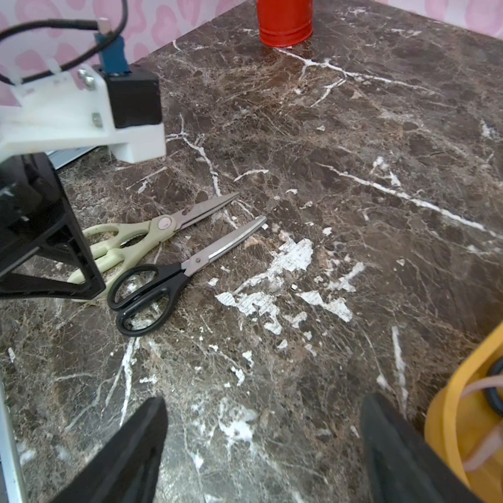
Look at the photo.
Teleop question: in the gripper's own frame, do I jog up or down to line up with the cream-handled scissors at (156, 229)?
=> down
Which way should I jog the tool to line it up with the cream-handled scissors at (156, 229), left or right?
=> left
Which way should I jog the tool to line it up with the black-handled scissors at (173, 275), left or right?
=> left
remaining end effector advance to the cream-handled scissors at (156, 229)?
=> 21.1 cm
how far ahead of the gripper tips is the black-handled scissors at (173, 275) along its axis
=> 16.9 cm
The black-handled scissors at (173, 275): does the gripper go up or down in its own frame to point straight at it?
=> down
